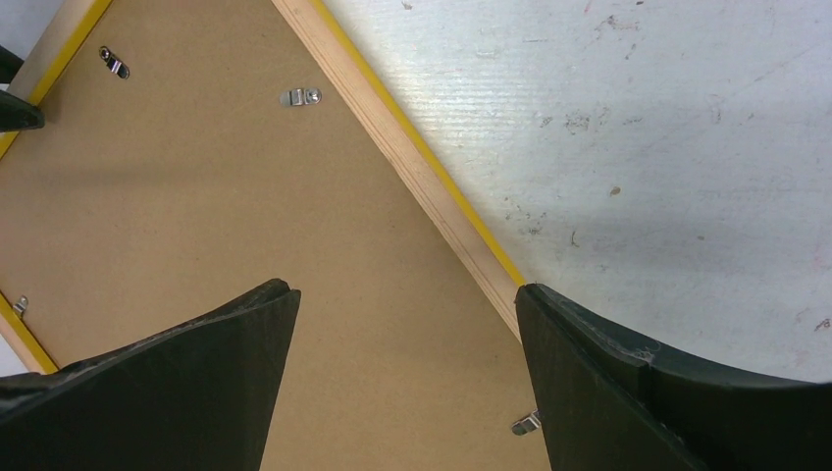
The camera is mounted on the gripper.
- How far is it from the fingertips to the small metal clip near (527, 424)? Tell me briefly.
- I'd put it at 12.8 cm.
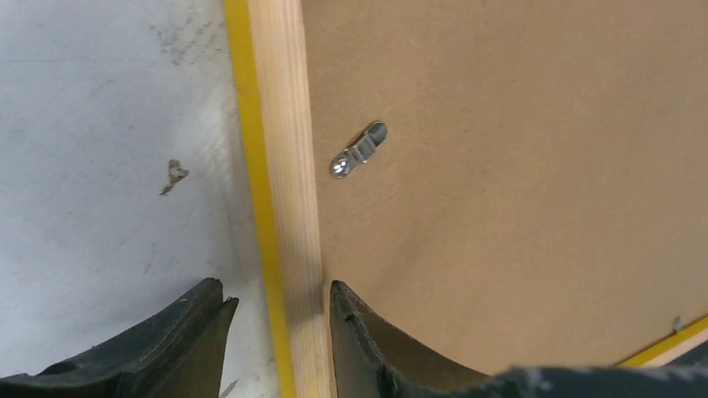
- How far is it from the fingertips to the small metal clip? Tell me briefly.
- I'd put it at 5.3 cm.
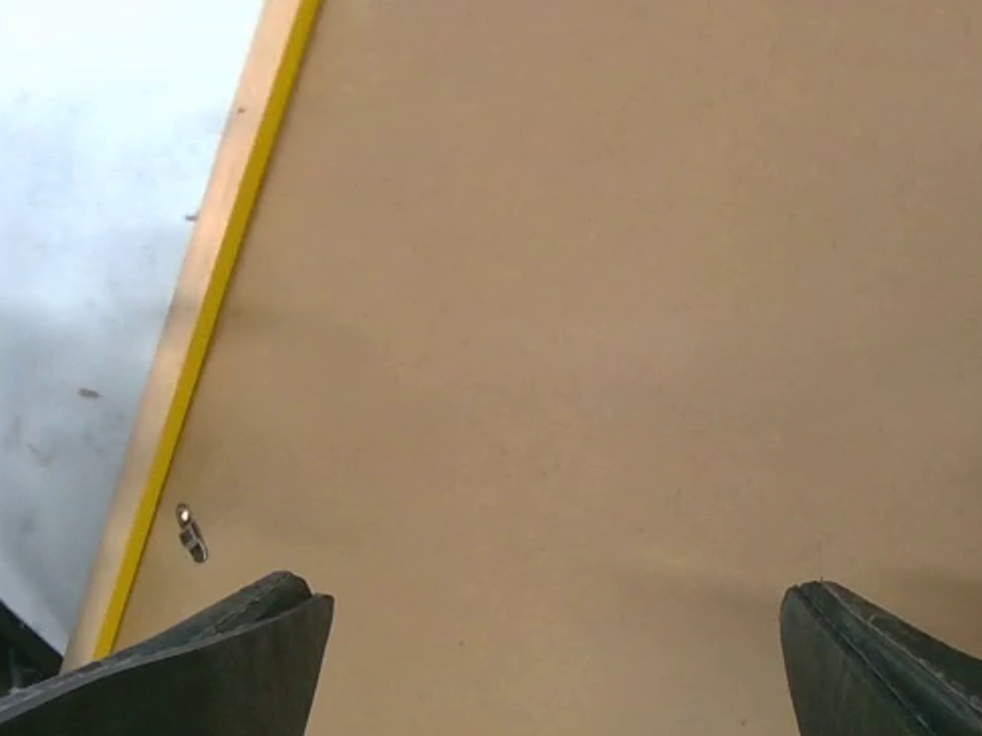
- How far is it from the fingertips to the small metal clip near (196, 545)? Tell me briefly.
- I'd put it at 21.7 cm.
